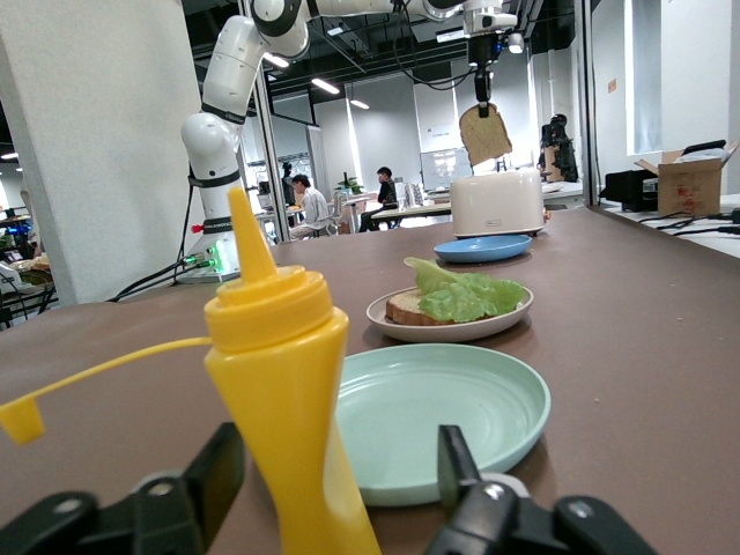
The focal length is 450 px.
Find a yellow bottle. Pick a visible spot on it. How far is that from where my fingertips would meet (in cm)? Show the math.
Where the fingertips would meet: at (343, 442), depth ≈ 16.4 cm
Yellow bottle: at (282, 382), depth ≈ 12.5 cm
Forward = object depth - fingertip depth = 12.5 - 16.4 = -3.9 cm
Right of the fingertips ≈ -1.4 cm
Down from the fingertips ≈ -3.1 cm
Distance = sqrt(forward^2 + right^2 + down^2) = sqrt((-3.9)^2 + (-1.4)^2 + (-3.1)^2) = 5.2 cm
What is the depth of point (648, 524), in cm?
20.8
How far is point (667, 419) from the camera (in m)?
0.29
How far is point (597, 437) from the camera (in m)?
0.28
